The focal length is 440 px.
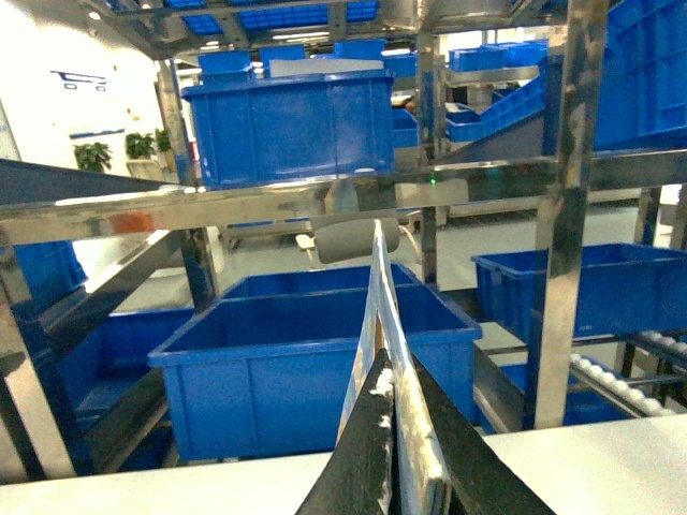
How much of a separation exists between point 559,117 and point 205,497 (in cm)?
57.6

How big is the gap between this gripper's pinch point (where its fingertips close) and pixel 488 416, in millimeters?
735

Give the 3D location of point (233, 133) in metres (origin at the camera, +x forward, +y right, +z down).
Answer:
(0.713, -0.199, -0.219)

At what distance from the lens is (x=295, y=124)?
2.331 ft

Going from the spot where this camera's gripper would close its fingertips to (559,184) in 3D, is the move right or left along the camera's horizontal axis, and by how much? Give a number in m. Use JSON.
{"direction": "right", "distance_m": 0.206}

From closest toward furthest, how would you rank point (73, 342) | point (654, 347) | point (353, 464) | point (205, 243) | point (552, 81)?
point (353, 464), point (552, 81), point (73, 342), point (654, 347), point (205, 243)

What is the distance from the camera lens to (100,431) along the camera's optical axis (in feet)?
2.19

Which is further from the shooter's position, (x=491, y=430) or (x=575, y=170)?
(x=491, y=430)

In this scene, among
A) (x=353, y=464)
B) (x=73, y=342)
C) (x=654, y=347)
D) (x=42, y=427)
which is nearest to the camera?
(x=353, y=464)

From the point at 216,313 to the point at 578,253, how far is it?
666 mm

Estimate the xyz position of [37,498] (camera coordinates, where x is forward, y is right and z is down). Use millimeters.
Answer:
(525, -386, 283)

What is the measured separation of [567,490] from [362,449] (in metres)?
0.53

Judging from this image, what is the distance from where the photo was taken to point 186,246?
3.801 ft

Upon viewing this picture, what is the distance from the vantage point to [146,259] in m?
0.93

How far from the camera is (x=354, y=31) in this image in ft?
3.33

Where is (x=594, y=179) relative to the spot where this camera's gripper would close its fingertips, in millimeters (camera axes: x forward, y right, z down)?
(352, 242, -114)

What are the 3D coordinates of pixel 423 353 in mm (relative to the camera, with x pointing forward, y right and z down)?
(610, 97, 123)

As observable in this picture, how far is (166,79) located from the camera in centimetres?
103.0

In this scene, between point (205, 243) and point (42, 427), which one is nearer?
point (42, 427)

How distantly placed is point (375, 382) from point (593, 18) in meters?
0.46

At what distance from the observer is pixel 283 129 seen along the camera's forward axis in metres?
0.71

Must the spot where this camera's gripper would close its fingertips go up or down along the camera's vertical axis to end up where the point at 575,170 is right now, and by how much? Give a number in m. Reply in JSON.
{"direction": "up", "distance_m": 0.123}

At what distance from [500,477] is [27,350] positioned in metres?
0.59

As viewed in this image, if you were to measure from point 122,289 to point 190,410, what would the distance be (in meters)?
0.35

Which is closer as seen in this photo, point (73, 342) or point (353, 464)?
point (353, 464)

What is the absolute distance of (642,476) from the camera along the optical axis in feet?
1.61

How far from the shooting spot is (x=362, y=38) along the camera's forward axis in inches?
39.41
